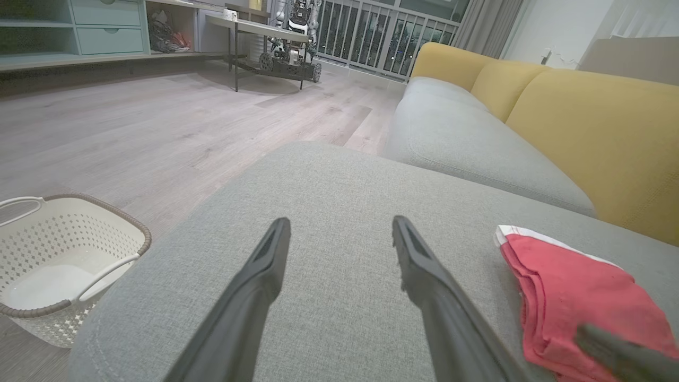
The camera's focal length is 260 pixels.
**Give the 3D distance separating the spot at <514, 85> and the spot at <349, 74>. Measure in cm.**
233.7

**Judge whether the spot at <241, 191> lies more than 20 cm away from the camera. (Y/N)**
Y

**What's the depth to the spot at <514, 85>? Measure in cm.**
149.1

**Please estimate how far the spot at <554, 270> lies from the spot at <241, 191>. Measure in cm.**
35.2

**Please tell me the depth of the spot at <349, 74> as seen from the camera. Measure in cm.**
346.1

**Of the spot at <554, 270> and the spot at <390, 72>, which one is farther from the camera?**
spot at <390, 72>

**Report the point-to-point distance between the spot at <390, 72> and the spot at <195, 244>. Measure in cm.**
370.4

